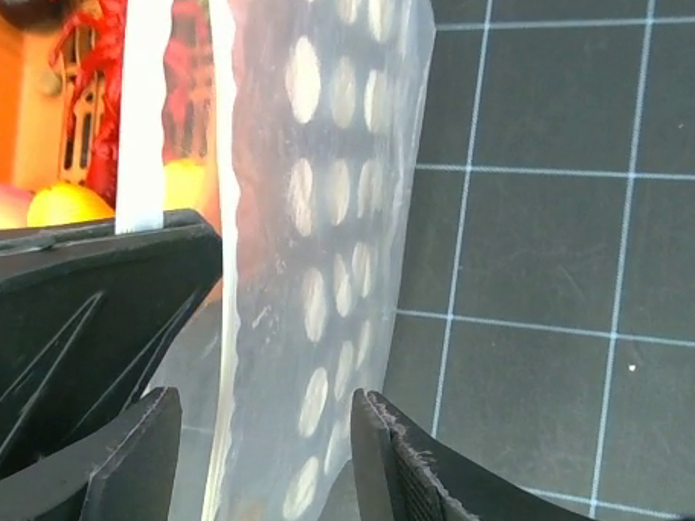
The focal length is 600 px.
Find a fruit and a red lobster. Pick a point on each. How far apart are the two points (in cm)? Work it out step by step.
Fruit: pixel (60, 204), depth ~ 39.8 cm
Red lobster: pixel (104, 60), depth ~ 45.4 cm
Gap in the image plane ~ 12.4 cm
Depth gap = 45.4 - 39.8 = 5.6 cm
Total distance = sqrt(gap in the image plane**2 + depth gap**2) = sqrt(12.4**2 + 5.6**2) = 13.6 cm
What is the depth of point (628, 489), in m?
0.374
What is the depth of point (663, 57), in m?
0.392
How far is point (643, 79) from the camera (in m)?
0.395
